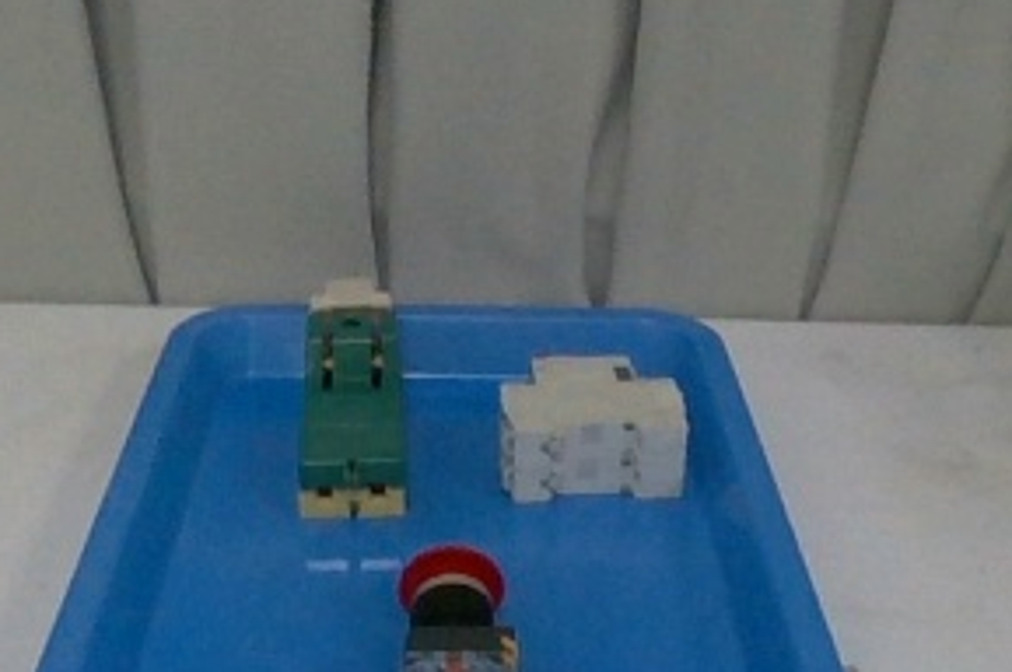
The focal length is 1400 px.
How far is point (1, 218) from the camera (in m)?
0.701
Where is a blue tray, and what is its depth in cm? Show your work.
Location: (229, 635)
Edges: (83, 555), (801, 561)
Size in the image = √((801 − 83)² + (561 − 555)²) = 718 px
Actual size ≈ 26.4 cm
Distance from the camera = focal length × actual size ÷ size in the image = 1400 × 26.4 ÷ 718 = 51.5 cm
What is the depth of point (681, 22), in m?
0.638
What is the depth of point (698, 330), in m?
0.682
